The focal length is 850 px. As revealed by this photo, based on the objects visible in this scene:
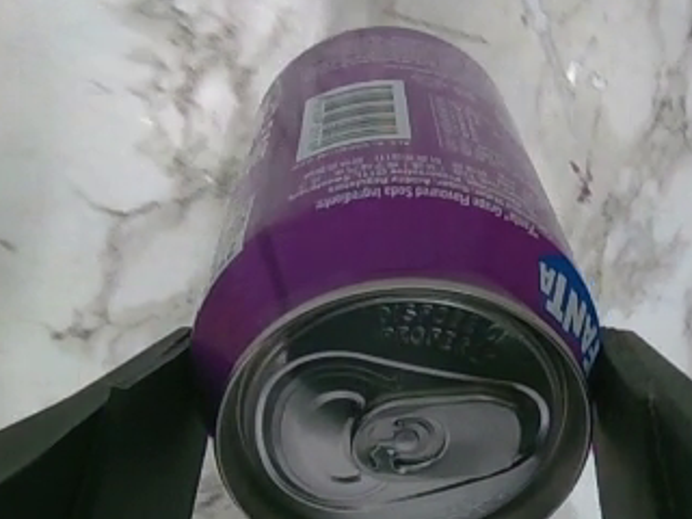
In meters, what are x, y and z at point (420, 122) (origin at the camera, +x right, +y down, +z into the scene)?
(0.013, -0.023, 0.143)

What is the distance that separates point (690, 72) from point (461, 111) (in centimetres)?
12.9

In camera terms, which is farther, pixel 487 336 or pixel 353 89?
pixel 353 89

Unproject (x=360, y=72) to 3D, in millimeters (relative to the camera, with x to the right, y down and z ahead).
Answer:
(3, -37, 168)

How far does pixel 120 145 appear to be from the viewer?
10.74 inches

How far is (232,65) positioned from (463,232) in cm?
16.1

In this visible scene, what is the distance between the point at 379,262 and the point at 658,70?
0.174m

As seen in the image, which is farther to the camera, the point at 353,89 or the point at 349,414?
the point at 353,89

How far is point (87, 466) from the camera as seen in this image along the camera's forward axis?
10.1 cm

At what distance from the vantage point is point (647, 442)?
9.7cm

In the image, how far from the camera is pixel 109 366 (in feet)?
1.015

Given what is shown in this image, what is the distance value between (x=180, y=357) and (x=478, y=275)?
5.0 cm

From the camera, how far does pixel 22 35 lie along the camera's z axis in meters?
0.260

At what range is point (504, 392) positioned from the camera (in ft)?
0.382

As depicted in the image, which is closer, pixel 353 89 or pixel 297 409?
pixel 297 409

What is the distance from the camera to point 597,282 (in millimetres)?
280

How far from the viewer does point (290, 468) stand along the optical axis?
0.123m

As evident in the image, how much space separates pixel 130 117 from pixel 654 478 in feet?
0.698

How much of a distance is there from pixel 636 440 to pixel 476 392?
2.3 cm

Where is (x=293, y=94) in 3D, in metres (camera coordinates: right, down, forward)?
(-0.010, -0.033, 0.173)

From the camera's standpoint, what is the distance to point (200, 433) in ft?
0.461
